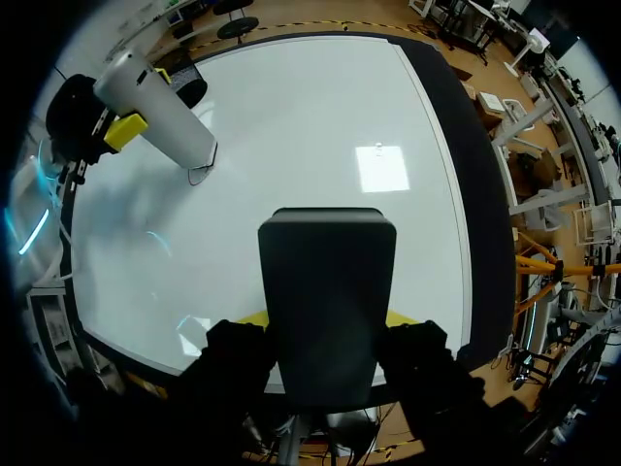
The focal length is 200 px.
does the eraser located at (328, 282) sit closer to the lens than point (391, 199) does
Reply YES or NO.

YES

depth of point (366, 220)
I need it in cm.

Somewhere near 7.5 cm.

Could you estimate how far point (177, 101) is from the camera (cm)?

Looks like 12.3 cm.

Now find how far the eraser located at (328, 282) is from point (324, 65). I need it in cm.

About 33.9 cm.

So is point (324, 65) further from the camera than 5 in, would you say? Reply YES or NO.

YES

